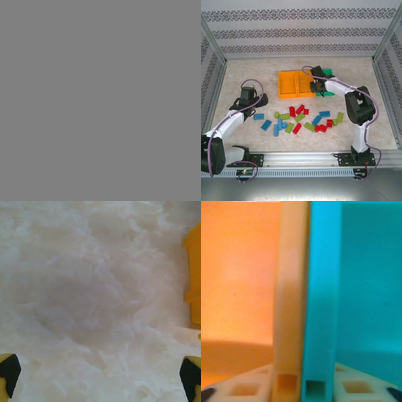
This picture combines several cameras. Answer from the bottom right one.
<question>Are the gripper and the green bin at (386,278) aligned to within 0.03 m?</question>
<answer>No.</answer>
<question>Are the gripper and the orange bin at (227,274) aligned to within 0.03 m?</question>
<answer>No.</answer>
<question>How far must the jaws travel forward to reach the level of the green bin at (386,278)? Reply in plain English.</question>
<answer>Counting only the direction the gripper points, the green bin at (386,278) is ahead of the jaw tips by 5.7 cm.</answer>
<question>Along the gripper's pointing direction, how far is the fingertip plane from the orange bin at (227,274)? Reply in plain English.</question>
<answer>Along the gripper's pointing direction, the orange bin at (227,274) lies ahead of the fingertips by 7.0 cm.</answer>
